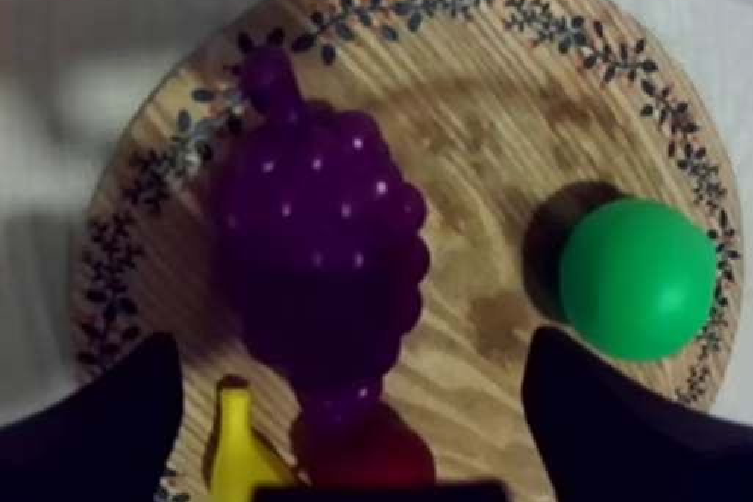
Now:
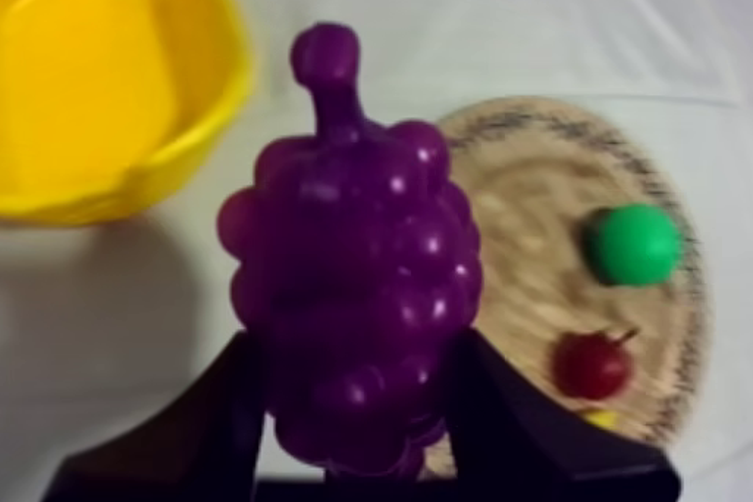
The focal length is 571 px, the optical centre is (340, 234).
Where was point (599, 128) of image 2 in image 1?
[620, 33]
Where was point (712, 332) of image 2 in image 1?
[721, 388]
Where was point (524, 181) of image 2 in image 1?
[446, 120]
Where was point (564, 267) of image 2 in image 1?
[495, 289]
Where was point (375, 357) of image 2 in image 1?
moved
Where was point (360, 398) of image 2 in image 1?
moved
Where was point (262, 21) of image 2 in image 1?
out of view
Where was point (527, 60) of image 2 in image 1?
out of view
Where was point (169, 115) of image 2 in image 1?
out of view
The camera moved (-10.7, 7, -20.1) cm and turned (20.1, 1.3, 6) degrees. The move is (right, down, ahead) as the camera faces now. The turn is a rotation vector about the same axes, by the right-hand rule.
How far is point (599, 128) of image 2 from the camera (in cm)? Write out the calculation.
Same point in image 1: (620, 33)
Lens distortion: too large to triangulate
Depth ≈ 44.0 cm
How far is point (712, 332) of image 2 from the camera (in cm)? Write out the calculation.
Same point in image 1: (721, 388)
Lens distortion: too large to triangulate
Depth ≈ 44.3 cm
